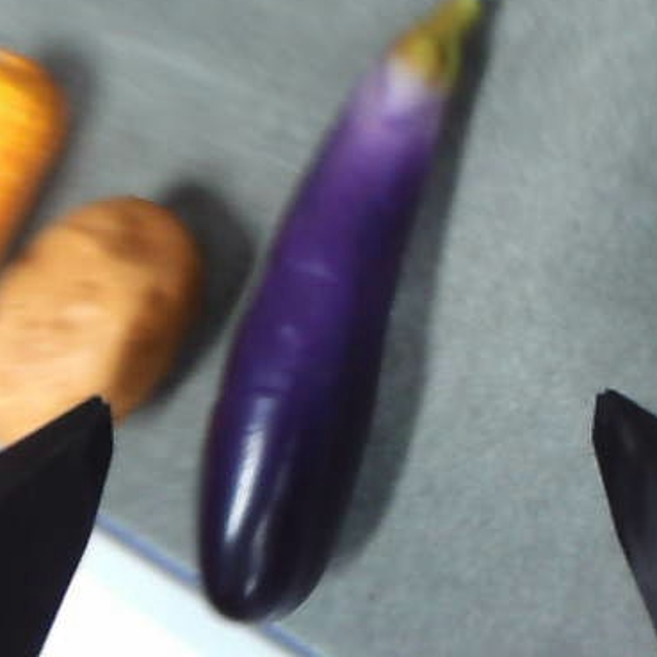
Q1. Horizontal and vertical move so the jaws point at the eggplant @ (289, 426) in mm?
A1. Left by 18 millimetres / down by 59 millimetres.

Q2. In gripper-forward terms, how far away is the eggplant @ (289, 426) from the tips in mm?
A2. ~82 millimetres.

